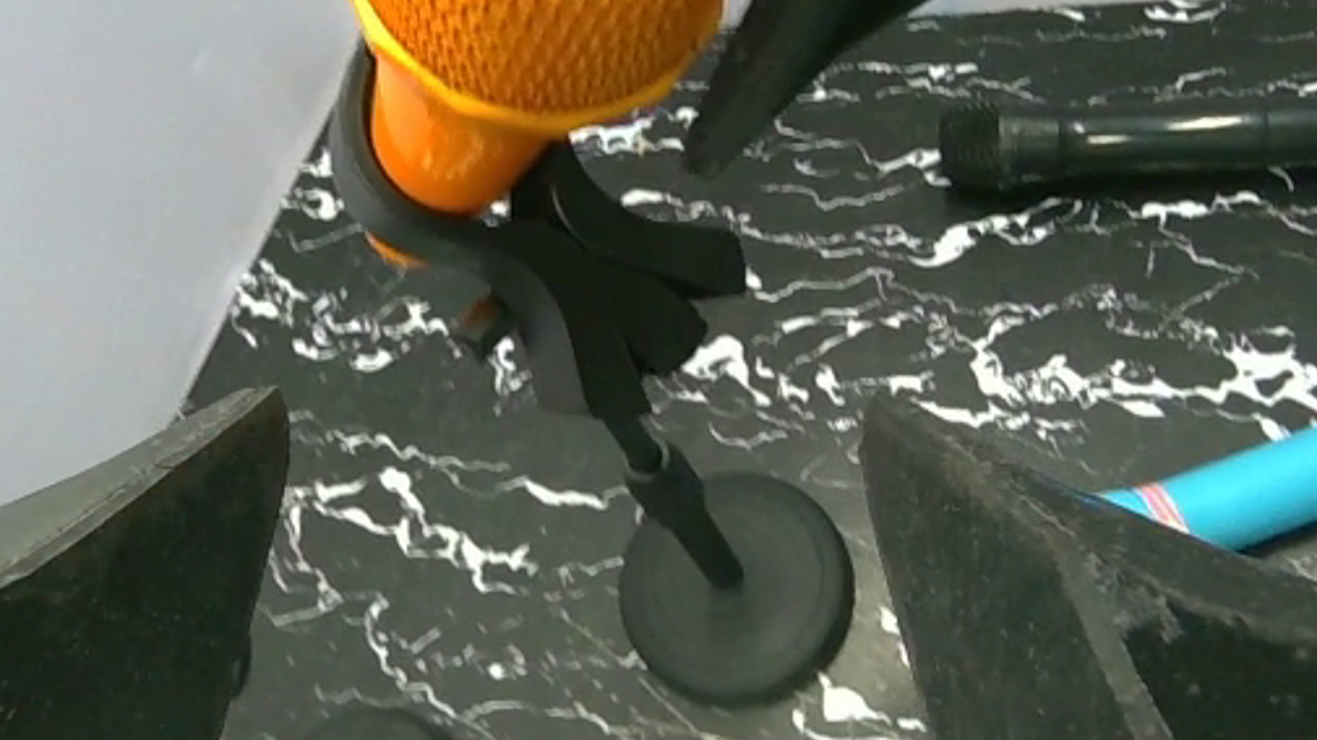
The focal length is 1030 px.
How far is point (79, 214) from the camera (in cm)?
61.0
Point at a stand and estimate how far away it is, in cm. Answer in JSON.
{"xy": [736, 595], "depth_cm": 47.8}
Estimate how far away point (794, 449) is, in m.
0.513
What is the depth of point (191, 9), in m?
0.681
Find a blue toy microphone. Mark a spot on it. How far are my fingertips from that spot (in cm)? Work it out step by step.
Where the fingertips would meet: at (572, 417), depth ≈ 14.9 cm
Blue toy microphone: at (1245, 498), depth ≈ 39.9 cm
Ahead = object depth - fingertip depth = 39.9 - 14.9 = 25.0 cm
Right of the fingertips ≈ 26.3 cm
Down from the fingertips ≈ 6.4 cm
Distance = √(ahead² + right² + down²) = √(25.0² + 26.3² + 6.4²) = 36.8 cm
